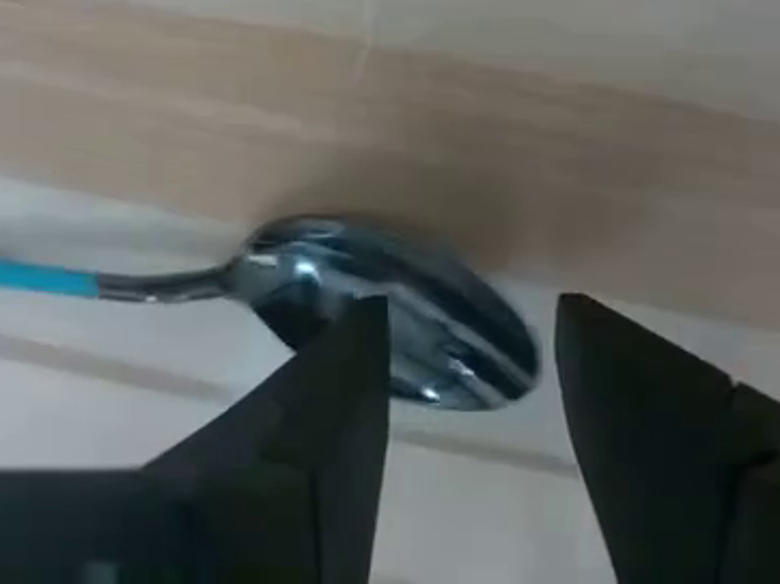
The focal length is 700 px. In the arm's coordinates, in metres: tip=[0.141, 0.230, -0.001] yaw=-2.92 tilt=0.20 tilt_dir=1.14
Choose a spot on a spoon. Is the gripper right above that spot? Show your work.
Spoon: pixel (438, 322)
Where the gripper would land: (475, 320)
Error right in the image ≈ -0.006 m
Error up in the image ≈ 0.000 m
Image right, in the arm's axes = (cos(yaw), sin(yaw)) = (cos(-2.92), sin(-2.92)) = (-0.976, -0.220)
Image up, in the arm's axes = (-sin(yaw), cos(yaw)) = (0.220, -0.976)
Move = error right × image right + error up × image up = -0.006 × (-0.976, -0.220) + 0.000 × (0.220, -0.976) = (0.006, 0.001) m
Target = tip + move = (0.141, 0.230) + (0.006, 0.001) = (0.147, 0.231) m
Distance to move = √(0.006² + 0.001²) = 0.006 m
Lined up (within 0.02 m)? 0.006 < 0.02, so yes
